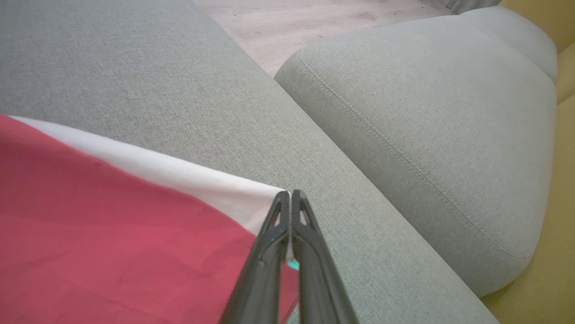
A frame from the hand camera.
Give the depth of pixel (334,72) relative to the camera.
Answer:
0.412 m.
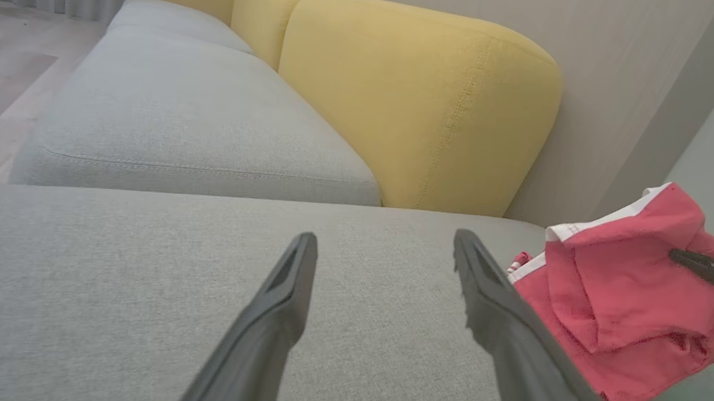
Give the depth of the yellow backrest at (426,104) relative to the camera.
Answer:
0.672 m.
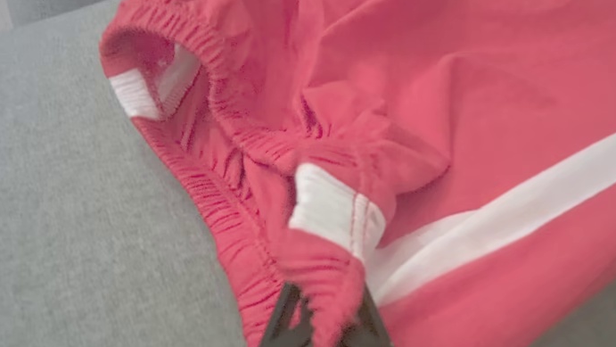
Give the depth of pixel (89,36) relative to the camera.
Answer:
0.279 m.
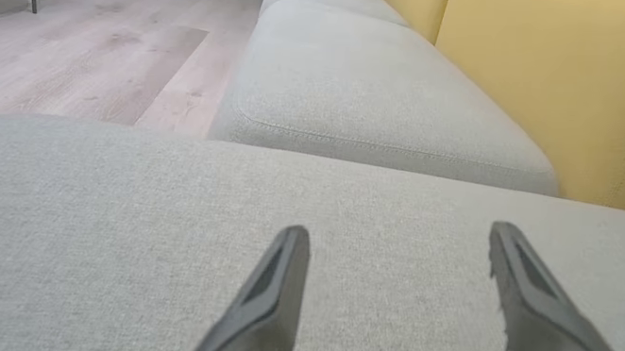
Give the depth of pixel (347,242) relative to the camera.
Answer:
0.347 m.
